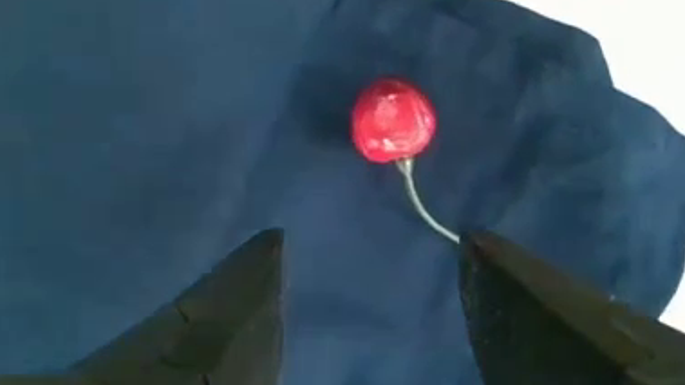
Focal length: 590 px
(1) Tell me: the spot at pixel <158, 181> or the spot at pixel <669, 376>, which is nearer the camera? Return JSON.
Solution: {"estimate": "spot at pixel <669, 376>"}
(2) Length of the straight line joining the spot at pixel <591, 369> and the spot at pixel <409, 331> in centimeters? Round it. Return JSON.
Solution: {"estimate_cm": 11}
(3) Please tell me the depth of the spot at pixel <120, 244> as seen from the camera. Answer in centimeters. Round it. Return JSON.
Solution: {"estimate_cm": 15}
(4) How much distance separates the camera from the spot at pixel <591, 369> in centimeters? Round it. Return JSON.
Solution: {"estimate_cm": 6}
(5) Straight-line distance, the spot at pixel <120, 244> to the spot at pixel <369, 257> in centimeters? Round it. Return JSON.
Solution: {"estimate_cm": 7}
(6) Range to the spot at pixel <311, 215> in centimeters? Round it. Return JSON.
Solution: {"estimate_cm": 16}
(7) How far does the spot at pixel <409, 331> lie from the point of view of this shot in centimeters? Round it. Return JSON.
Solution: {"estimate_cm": 17}
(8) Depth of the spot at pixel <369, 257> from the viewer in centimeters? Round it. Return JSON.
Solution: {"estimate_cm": 17}
